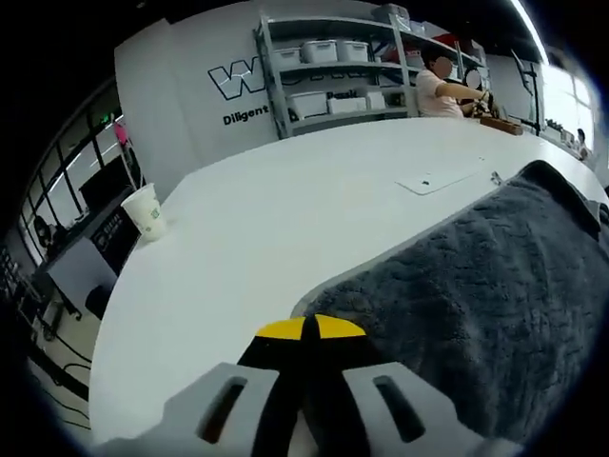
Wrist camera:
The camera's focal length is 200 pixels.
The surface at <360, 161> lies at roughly 35.5 cm from the camera.
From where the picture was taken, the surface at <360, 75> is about 207.6 cm away.
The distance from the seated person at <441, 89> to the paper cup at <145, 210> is 153.2 cm.
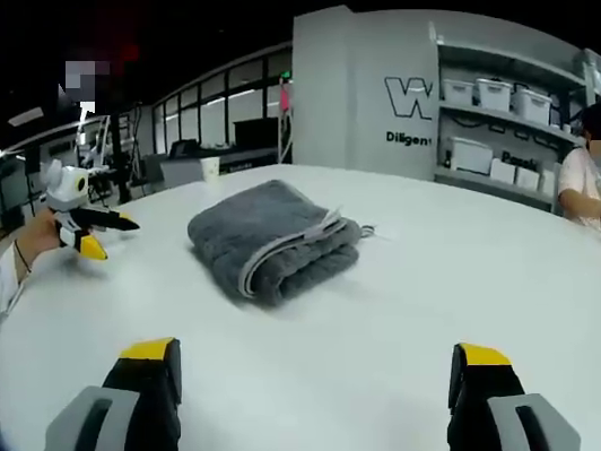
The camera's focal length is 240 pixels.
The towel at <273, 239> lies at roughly 23.4 cm from the camera.
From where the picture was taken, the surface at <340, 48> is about 213.9 cm away.
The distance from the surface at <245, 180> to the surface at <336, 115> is 203.3 cm.
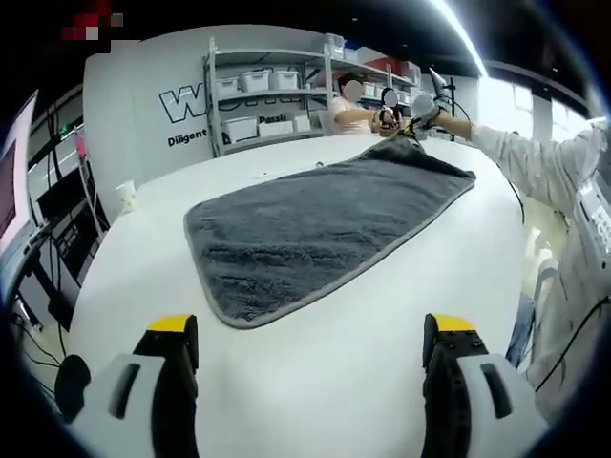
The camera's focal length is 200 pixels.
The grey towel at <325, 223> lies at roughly 26.9 cm from the camera.
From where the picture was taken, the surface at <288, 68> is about 232.2 cm away.
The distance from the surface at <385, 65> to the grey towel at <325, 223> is 512.8 cm.
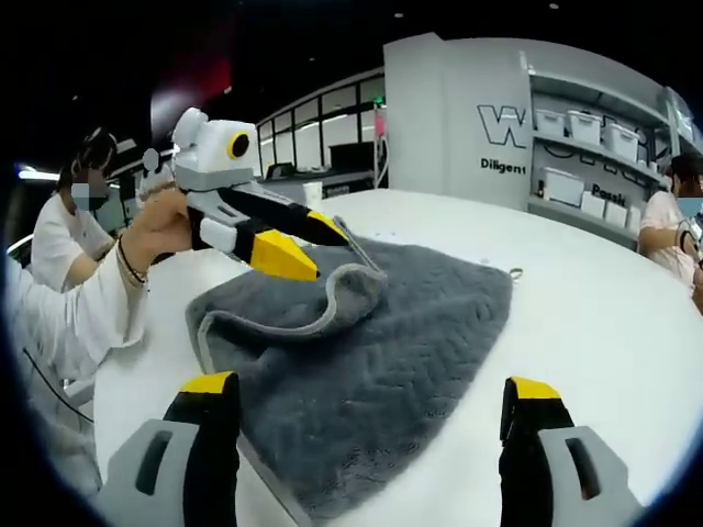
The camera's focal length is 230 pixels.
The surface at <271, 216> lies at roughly 22.0 cm from the camera.
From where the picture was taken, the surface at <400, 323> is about 22.2 cm away.
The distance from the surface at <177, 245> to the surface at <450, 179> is 267.1 cm.
